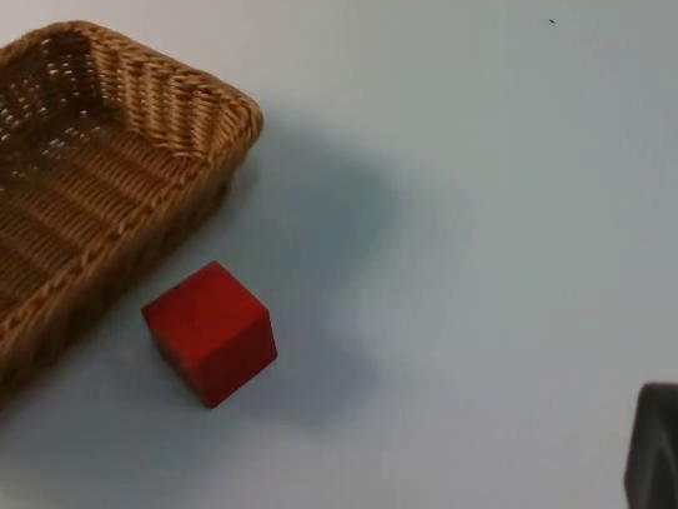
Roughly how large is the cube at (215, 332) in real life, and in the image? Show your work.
Actual size ≈ 6.9 cm
Opposite edges: (178, 285), (251, 378)
Size in the image = √((251 − 178)² + (378 − 285)²) = 118 px
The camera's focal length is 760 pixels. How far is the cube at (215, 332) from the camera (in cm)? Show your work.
Depth = focal length × actual size / size in the image = 760 × 6.9 / 118 = 44.4 cm
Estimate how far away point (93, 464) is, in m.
0.419
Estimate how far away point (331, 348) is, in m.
0.466
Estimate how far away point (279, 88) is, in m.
0.628
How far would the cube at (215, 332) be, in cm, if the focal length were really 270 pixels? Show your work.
Depth = focal length × actual size / size in the image = 270 × 6.9 / 118 = 15.8 cm
